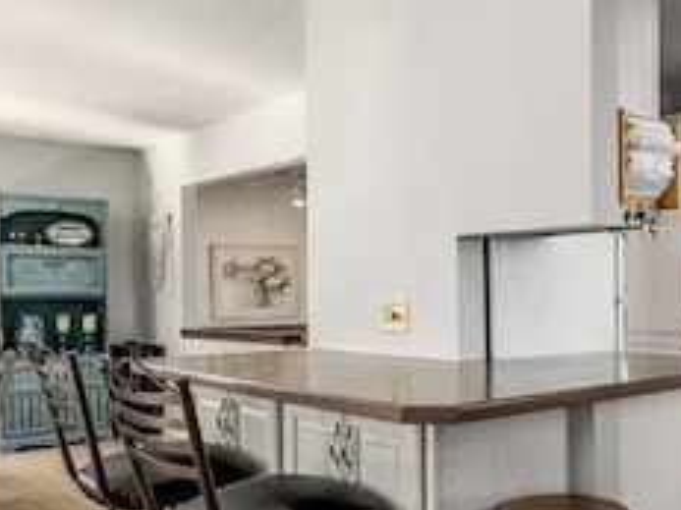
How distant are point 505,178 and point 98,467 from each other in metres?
1.44

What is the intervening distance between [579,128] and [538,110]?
0.16m

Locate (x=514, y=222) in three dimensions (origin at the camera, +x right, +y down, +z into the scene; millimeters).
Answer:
(527, -94, 2359)

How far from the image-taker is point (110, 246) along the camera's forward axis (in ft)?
23.3

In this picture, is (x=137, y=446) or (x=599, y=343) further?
(x=599, y=343)

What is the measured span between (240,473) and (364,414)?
3.00 feet

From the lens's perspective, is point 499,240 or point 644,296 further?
point 644,296

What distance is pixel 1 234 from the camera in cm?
650

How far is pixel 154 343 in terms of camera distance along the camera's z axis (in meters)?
6.93

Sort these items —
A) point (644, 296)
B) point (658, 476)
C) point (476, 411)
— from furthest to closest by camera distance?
point (644, 296), point (658, 476), point (476, 411)

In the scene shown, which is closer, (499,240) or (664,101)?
(499,240)

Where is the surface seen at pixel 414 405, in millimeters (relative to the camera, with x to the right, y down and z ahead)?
(158, 304, 1624)

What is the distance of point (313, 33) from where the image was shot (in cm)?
337

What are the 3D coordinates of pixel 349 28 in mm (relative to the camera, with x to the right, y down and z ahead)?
(63, -851, 3165)

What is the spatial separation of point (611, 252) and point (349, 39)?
1.27 meters

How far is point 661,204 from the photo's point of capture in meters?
2.37

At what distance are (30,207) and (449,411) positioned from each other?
5.51 meters

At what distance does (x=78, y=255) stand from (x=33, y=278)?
35 cm

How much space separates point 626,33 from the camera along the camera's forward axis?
2592mm

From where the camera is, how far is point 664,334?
161 inches

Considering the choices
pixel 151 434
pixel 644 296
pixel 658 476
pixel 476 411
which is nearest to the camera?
pixel 476 411

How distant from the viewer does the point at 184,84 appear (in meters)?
5.01

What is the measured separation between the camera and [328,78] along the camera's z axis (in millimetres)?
3255
